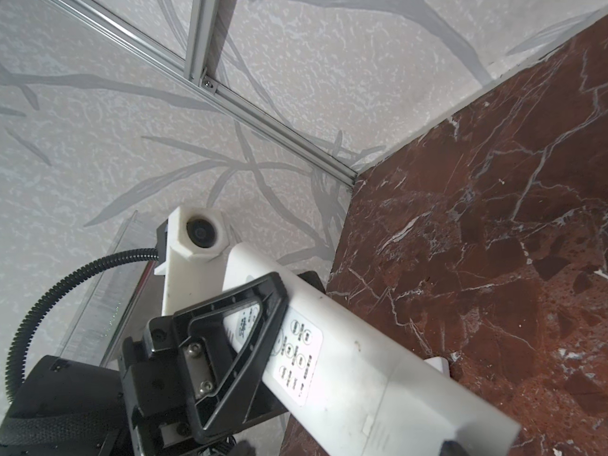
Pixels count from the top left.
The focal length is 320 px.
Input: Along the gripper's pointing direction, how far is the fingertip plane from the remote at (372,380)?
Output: 2.3 cm
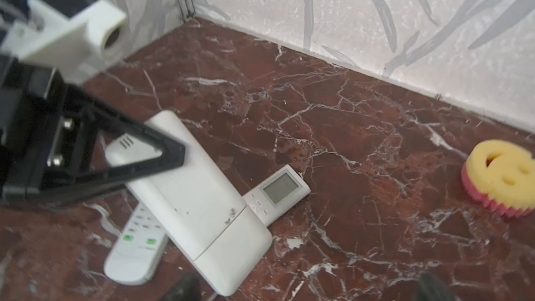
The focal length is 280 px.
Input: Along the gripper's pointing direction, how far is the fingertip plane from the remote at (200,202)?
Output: 9.0 cm
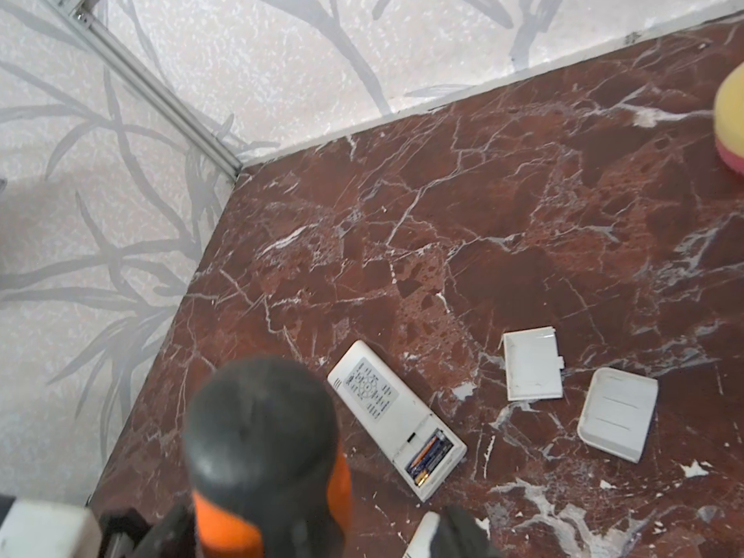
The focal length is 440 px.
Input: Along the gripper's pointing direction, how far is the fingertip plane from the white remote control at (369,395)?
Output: 27.3 cm
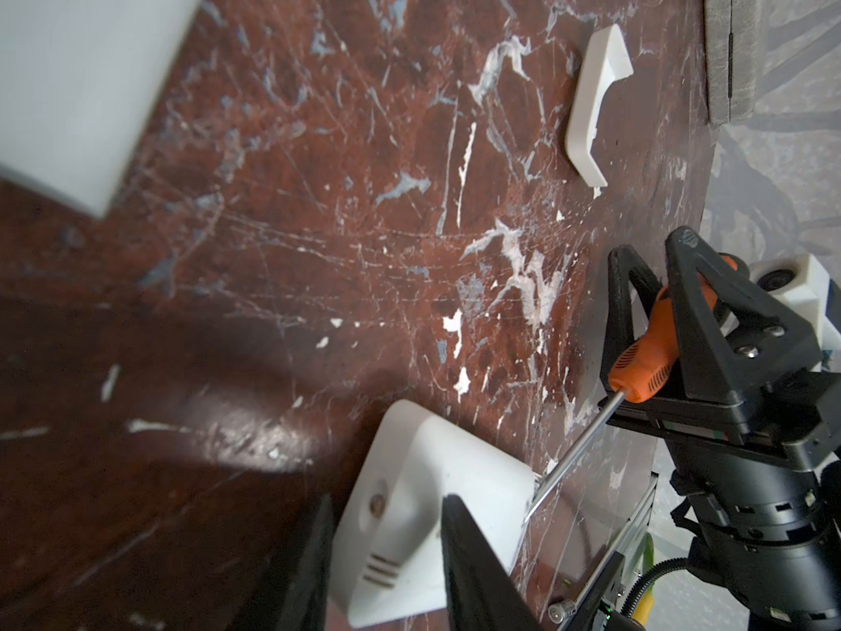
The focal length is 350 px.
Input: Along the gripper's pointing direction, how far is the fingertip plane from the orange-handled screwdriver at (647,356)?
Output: 10.4 cm
